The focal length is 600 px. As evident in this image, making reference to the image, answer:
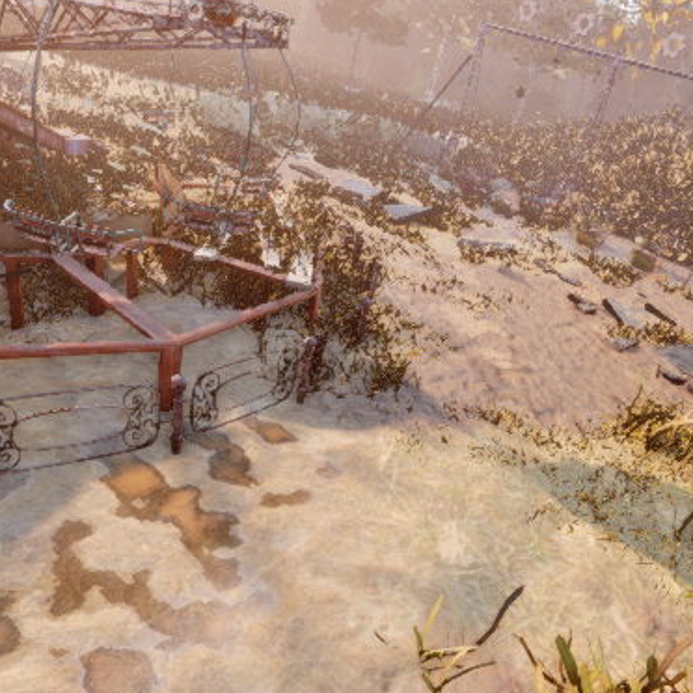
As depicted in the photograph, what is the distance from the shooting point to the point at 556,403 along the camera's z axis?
9.55 m

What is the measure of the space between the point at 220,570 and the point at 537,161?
35378 millimetres

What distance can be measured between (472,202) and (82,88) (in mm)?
14391

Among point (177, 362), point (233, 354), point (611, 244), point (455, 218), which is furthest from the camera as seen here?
point (611, 244)

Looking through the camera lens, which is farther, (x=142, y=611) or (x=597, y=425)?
(x=597, y=425)

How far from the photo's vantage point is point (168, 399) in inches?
292

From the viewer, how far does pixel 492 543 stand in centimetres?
611

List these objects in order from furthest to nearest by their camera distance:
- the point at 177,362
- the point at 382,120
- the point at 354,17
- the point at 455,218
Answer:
the point at 354,17, the point at 382,120, the point at 455,218, the point at 177,362

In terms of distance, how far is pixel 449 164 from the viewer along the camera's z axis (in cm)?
3216

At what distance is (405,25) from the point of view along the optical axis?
157 ft

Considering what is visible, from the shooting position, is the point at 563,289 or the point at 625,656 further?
the point at 563,289

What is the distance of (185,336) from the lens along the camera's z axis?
7.37 meters

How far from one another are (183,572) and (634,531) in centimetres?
520

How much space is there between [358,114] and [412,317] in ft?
79.8

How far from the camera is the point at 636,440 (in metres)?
9.49

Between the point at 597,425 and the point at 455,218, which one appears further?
the point at 455,218

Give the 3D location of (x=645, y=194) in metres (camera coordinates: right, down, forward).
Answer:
(13.51, -6.68, 26.89)

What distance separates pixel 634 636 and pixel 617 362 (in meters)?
8.33

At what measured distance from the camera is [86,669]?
428 cm

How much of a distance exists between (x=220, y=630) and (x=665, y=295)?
18.7 metres

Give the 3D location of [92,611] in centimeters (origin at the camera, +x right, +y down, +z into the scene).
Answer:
(-203, 215, 475)

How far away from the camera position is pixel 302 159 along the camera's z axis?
2481cm

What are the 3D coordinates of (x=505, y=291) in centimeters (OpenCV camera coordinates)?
(415, -134, 1543)
